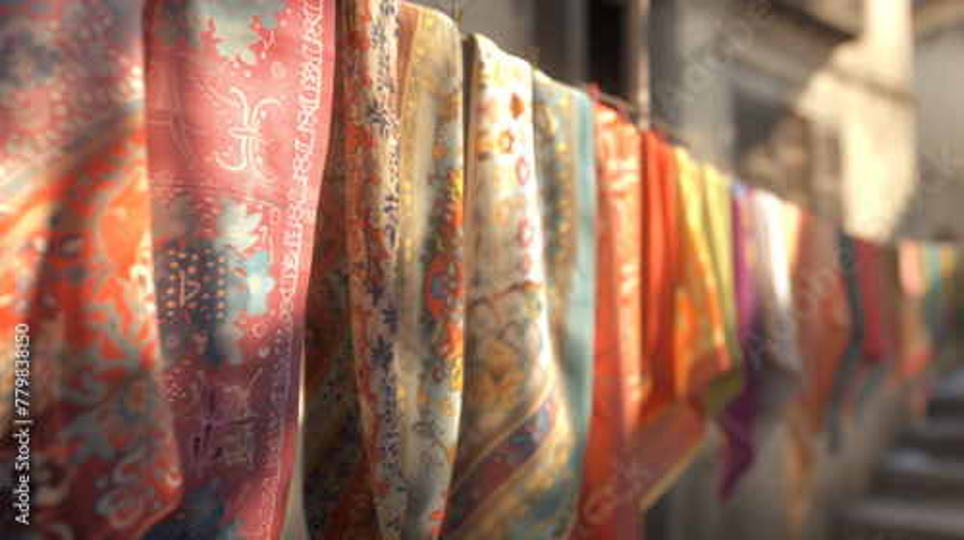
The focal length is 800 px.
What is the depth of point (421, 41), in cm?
100.6
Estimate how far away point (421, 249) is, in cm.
98.3
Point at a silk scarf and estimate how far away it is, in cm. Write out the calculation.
Pixel: (567, 243)
Opposite edges: (560, 85), (567, 517)
Apparent size = sqrt((567 - 560)**2 + (517 - 85)**2) = 432 px
True size ~ 65.0 cm
Depth = focal length * true size / apparent size = 800 * 65.0 / 432 = 120.4 cm
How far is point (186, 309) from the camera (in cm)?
77.0
